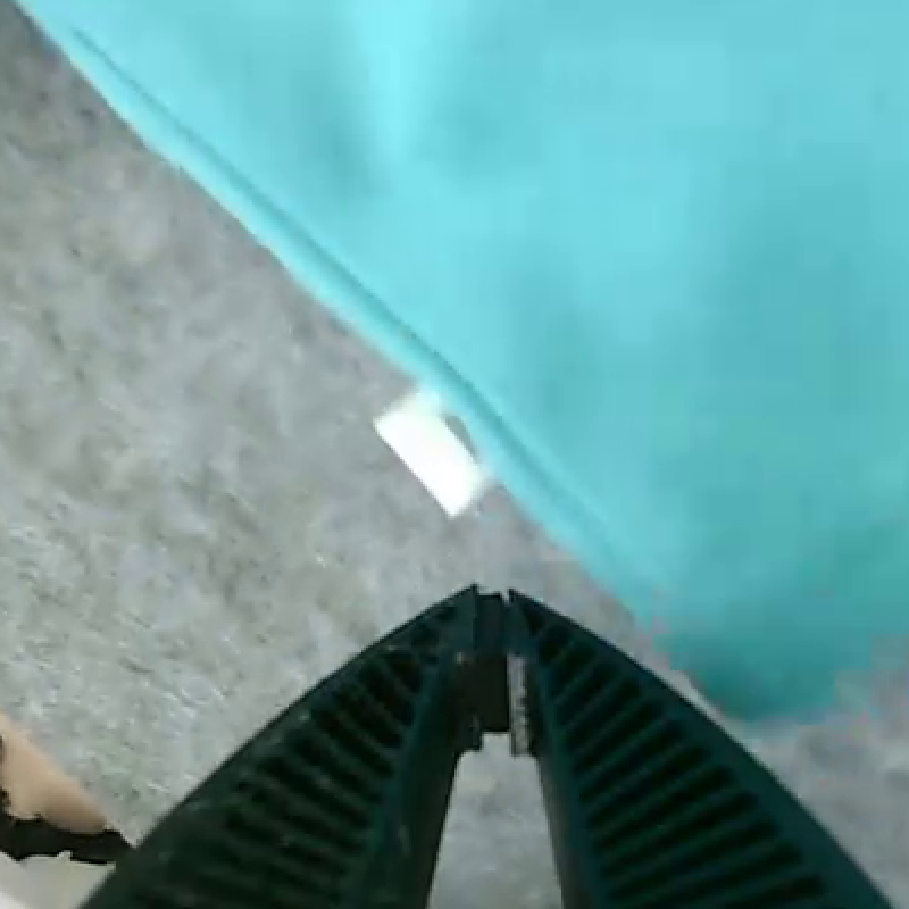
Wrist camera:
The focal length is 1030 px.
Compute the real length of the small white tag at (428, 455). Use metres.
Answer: 0.019m.
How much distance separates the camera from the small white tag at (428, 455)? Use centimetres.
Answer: 15.2cm.
